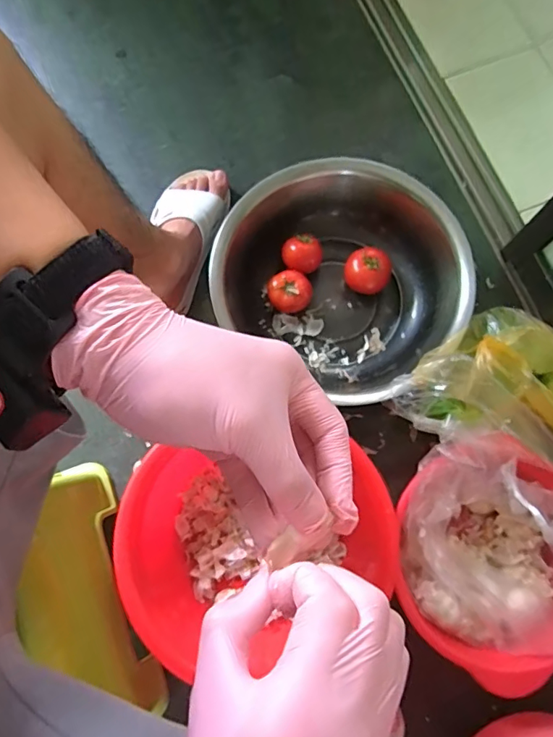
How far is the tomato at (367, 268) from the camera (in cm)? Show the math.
Edge pixels: (367, 246), (367, 295)
Real span ≈ 7.9 cm
Span in pixels = 295 − 246 = 49 px
Focal length ≈ 490 px
Distance from the camera = focal length × real span / span in pixels = 490 × 7.9 / 49 = 79.0 cm
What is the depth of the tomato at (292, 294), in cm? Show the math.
Edge pixels: (266, 292), (312, 292)
Real span ≈ 7.3 cm
Span in pixels = 312 − 266 = 46 px
Distance from the camera = focal length × real span / span in pixels = 490 × 7.3 / 46 = 77.8 cm
